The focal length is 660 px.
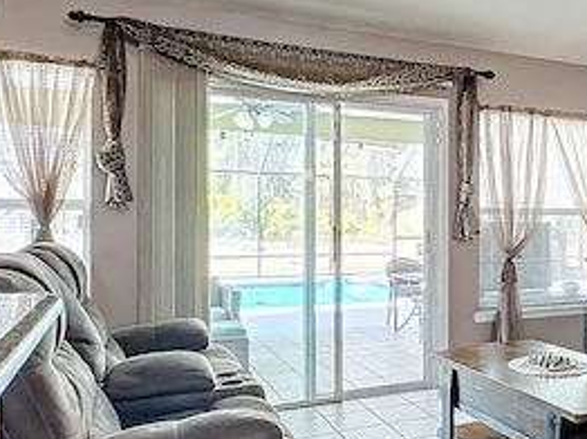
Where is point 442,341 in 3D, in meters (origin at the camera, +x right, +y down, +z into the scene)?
(1.08, 0.88, 4.59)

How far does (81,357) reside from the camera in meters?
2.75

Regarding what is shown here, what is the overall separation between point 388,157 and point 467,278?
1.05 metres

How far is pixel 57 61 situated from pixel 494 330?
10.8 ft

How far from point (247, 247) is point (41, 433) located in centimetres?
254

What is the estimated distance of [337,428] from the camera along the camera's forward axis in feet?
12.9

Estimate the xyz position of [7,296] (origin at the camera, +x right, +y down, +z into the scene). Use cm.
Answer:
(-48, 14, 128)

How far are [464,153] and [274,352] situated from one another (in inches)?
75.3

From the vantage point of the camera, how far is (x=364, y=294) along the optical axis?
15.2 feet

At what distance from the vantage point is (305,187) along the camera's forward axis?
174 inches

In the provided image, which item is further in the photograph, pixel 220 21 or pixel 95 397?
pixel 220 21

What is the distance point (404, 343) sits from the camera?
4.97 metres

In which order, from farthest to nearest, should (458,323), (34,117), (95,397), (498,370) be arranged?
(458,323) → (34,117) → (498,370) → (95,397)

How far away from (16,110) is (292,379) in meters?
2.25

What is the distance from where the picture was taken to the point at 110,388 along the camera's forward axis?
2.79 m

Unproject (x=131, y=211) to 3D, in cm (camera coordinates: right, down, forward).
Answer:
(-88, -4, 404)

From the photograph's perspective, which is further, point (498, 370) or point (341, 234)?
point (341, 234)

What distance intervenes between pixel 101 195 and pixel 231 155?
30.6 inches

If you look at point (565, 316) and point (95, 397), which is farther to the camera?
point (565, 316)

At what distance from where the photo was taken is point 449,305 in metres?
4.59

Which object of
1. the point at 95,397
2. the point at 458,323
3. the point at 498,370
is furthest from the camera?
the point at 458,323

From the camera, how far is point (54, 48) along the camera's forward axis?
3.95 metres

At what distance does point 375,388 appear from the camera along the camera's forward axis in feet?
15.1
